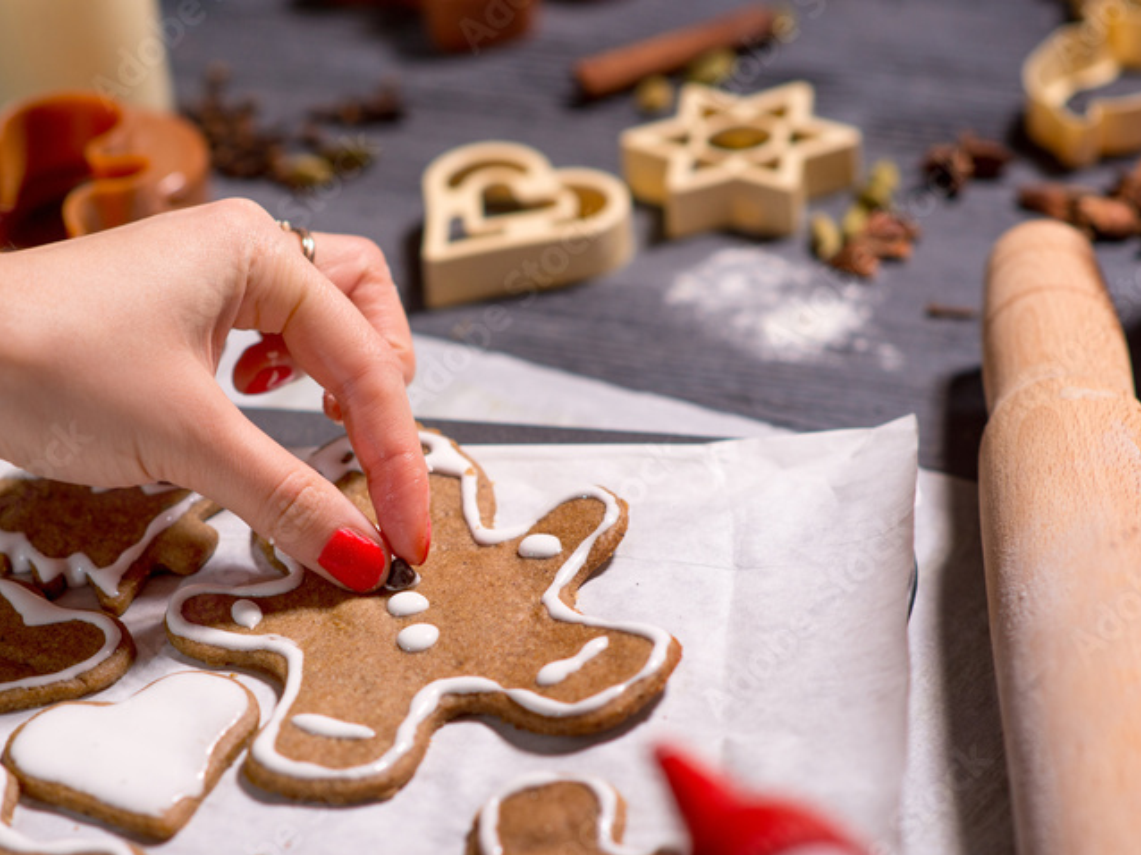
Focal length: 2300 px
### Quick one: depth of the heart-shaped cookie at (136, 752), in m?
The heart-shaped cookie at (136, 752) sits about 0.568 m away.

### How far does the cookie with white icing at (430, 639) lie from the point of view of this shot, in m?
Maybe 0.589 m.

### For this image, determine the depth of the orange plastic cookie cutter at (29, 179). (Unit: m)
About 0.800 m from the camera.

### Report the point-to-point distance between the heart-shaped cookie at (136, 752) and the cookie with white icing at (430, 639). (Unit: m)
Approximately 0.081 m.

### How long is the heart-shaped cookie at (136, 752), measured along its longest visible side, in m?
I make the heart-shaped cookie at (136, 752) about 0.062 m.

